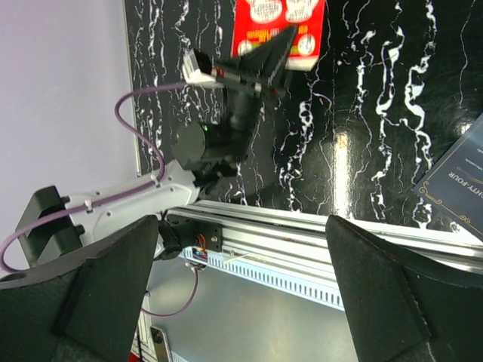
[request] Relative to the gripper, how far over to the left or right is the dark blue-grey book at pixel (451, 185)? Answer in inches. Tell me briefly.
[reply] 10.9 inches to the right to line up with the dark blue-grey book at pixel (451, 185).
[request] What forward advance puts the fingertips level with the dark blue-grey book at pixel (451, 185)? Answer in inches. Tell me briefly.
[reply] 6.6 inches from the fingertips.
